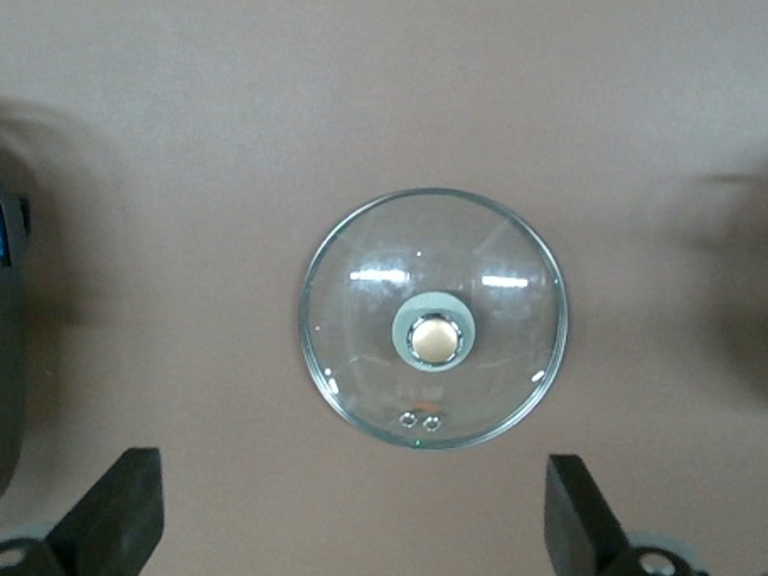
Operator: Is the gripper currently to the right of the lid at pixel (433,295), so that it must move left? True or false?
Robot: False
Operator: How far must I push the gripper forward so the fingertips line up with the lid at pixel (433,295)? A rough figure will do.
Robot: 16 inches
